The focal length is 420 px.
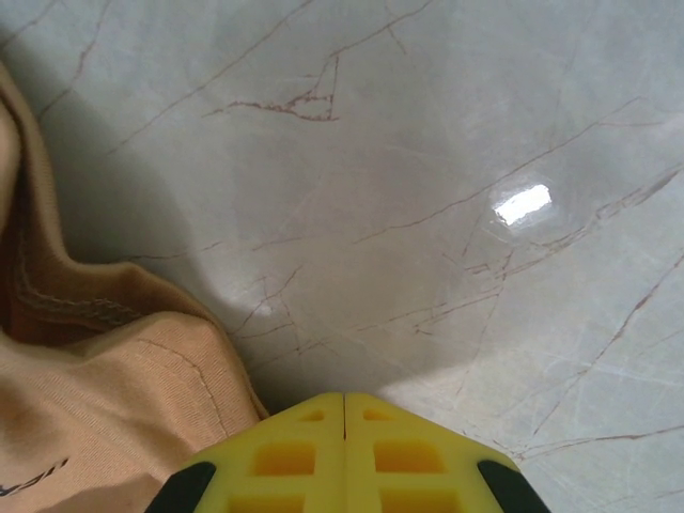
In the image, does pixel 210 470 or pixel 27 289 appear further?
pixel 27 289

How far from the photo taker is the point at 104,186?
0.08 metres

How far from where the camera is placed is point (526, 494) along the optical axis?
0.06 m

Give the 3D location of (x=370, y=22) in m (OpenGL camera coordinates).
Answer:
(0.005, 0.036, -0.063)

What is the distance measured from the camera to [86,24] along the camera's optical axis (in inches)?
2.55

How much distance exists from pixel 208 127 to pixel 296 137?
0.050 ft

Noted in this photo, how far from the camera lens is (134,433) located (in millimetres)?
98

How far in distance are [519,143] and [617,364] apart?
0.06 metres

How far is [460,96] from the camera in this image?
0.223 feet

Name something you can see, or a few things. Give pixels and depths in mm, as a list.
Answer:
- tan hem (108, 386): 90 mm

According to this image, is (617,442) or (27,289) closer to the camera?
(27,289)

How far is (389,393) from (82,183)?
7.9cm

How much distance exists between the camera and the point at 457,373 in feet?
0.32

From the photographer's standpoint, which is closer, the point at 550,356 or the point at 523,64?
the point at 523,64

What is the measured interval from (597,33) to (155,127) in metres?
0.07

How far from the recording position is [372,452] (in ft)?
0.22

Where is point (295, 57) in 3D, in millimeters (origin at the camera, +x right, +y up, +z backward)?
(-7, 32, -66)

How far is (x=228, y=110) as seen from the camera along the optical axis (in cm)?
7.0
